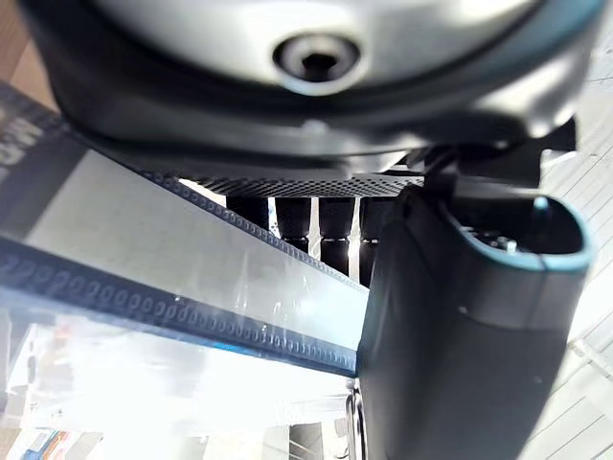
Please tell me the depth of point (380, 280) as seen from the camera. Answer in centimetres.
7.2 cm.

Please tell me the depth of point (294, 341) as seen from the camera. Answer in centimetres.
8.2 cm.

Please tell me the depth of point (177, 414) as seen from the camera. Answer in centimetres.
10.9 cm.

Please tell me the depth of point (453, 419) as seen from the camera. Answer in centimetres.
5.7 cm.

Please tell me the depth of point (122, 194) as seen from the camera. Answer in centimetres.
6.3 cm.

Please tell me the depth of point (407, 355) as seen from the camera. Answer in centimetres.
6.1 cm.

